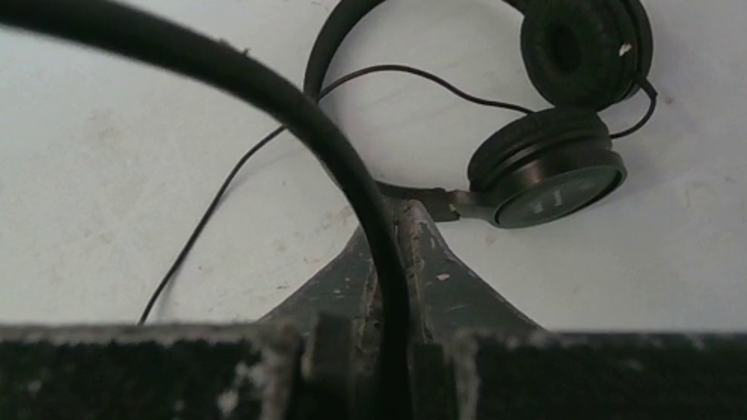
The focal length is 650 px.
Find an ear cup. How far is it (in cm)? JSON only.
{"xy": [559, 121], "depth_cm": 28.5}
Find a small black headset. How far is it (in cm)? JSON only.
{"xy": [545, 166], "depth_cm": 27.8}
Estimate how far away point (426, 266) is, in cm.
10.1
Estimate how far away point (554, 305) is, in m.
0.310
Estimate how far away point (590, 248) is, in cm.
32.4
